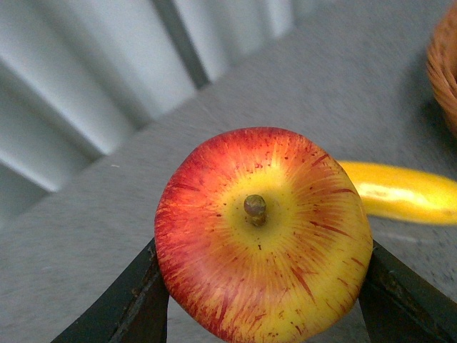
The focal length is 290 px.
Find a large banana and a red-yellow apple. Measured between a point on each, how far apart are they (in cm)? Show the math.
Large banana: at (393, 192), depth ≈ 20.1 cm
Red-yellow apple: at (265, 267), depth ≈ 7.2 cm
Gap across the image ≈ 10.8 cm
Depth gap = 20.1 - 7.2 = 12.9 cm
Distance = sqrt(gap across the image^2 + depth gap^2) = sqrt(10.8^2 + 12.9^2) = 16.8 cm
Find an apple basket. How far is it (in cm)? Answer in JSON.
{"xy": [441, 63], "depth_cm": 21.3}
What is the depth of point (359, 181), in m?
0.210
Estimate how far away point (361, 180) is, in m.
0.210
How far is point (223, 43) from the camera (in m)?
0.382
